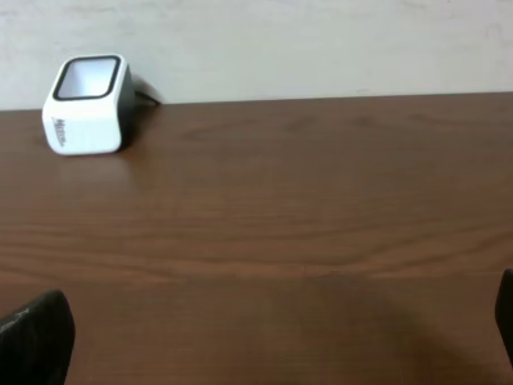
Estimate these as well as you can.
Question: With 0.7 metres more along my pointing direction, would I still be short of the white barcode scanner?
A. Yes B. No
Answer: B.

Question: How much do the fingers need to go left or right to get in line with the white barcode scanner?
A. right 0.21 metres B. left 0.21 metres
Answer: B.

